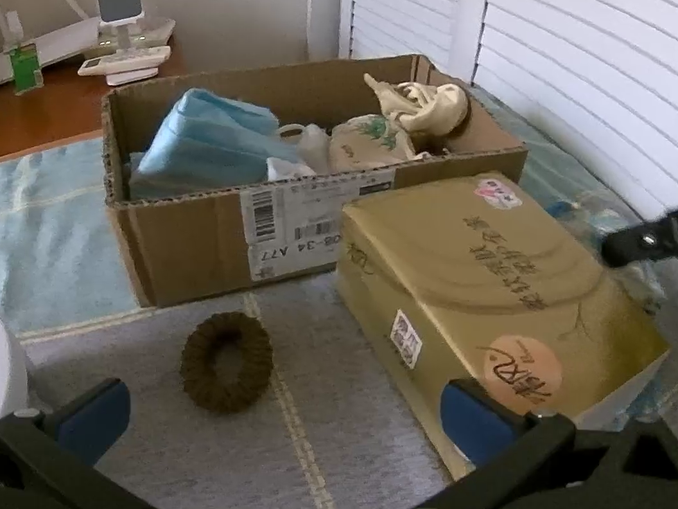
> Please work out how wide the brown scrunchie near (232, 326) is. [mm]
~40 mm
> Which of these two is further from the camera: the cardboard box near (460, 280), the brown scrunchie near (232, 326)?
the brown scrunchie
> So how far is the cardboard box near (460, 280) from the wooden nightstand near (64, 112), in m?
~0.556 m
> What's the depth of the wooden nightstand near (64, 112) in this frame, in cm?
~55.0 cm
